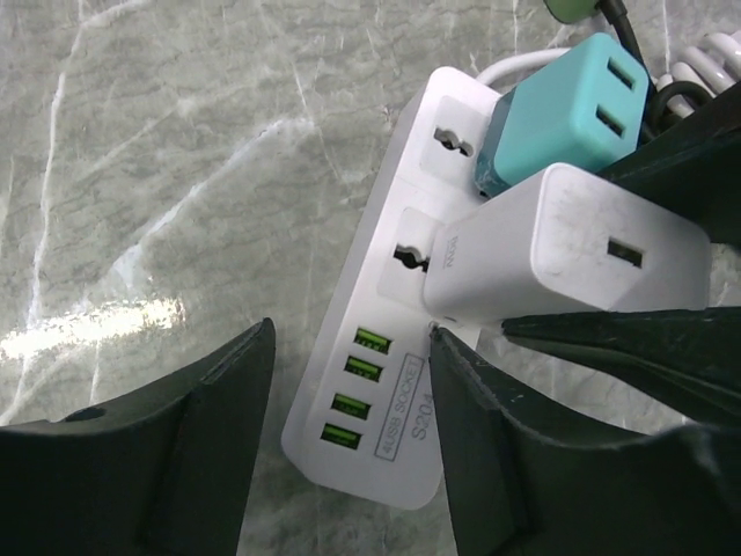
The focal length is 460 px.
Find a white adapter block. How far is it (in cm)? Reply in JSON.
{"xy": [361, 429], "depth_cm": 14.5}
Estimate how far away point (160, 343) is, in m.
0.15
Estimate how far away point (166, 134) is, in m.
0.17
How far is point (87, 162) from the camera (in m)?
0.16
